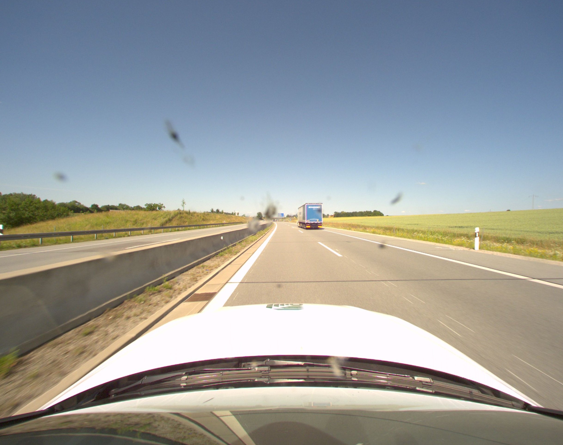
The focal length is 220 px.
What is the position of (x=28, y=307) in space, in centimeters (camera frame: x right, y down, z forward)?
(-307, 102, 274)

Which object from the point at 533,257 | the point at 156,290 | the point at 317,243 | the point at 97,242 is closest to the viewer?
the point at 156,290

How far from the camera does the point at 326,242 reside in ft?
47.8

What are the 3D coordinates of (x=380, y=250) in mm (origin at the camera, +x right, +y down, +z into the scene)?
(4708, 1311, 10741)

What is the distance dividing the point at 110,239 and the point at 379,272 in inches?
838

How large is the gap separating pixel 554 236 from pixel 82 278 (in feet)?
123

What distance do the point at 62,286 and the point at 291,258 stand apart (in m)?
6.76

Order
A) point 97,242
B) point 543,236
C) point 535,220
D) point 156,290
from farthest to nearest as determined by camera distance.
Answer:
point 535,220, point 543,236, point 97,242, point 156,290

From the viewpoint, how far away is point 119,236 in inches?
821

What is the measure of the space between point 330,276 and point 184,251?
14.6ft

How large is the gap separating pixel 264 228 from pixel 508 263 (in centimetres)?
2973

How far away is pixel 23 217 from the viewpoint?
4499 centimetres

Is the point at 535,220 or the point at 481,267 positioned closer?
the point at 481,267

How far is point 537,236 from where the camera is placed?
24.9 meters

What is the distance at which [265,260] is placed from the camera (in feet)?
28.4

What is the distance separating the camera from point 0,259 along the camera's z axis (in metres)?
8.78

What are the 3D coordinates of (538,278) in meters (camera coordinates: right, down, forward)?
(6.29, 1.34, 5.51)

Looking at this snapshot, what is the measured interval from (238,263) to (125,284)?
409 centimetres

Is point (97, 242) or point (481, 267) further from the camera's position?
point (97, 242)

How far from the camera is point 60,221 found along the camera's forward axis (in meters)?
43.1

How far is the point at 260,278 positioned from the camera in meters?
5.86

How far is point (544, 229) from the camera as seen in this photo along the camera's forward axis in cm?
3070

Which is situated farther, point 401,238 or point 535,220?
point 535,220
